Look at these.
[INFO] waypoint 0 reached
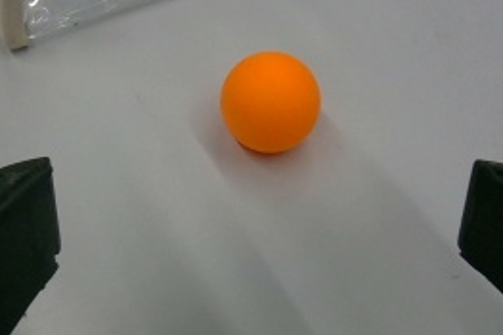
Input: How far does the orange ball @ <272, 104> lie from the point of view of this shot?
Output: The orange ball @ <272, 104> sits about 15.3 cm away.
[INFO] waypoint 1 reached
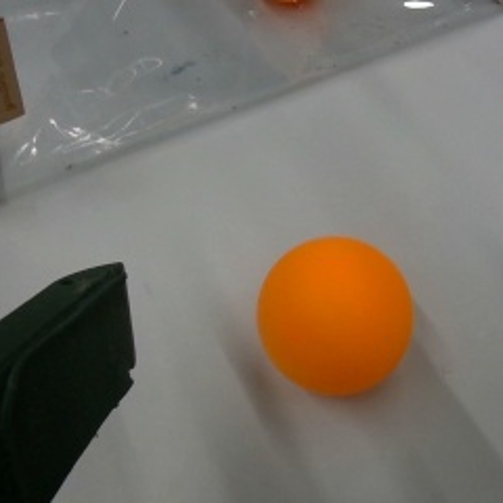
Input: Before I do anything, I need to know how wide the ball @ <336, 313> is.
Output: 3.8 cm wide.
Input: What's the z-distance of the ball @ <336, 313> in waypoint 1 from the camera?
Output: Approximately 10.2 cm.
